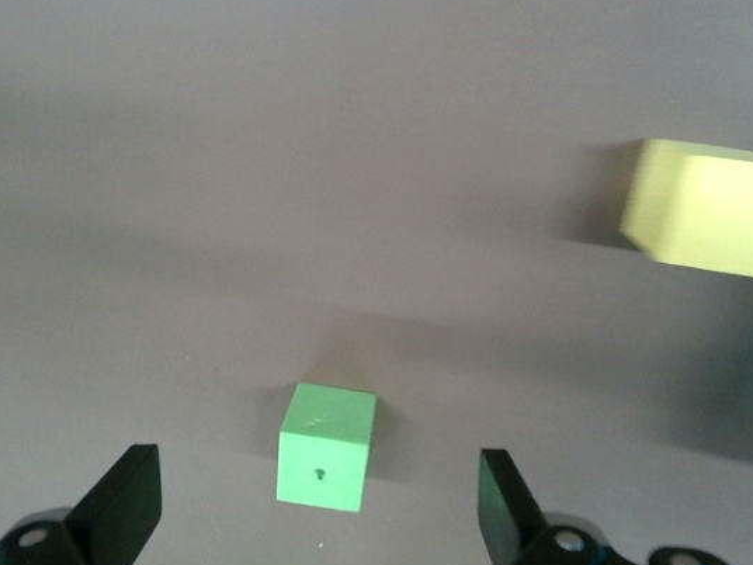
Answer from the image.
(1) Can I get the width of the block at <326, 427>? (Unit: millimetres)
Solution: It's about 60 millimeters across.
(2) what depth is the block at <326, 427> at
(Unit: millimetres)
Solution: 374 millimeters.
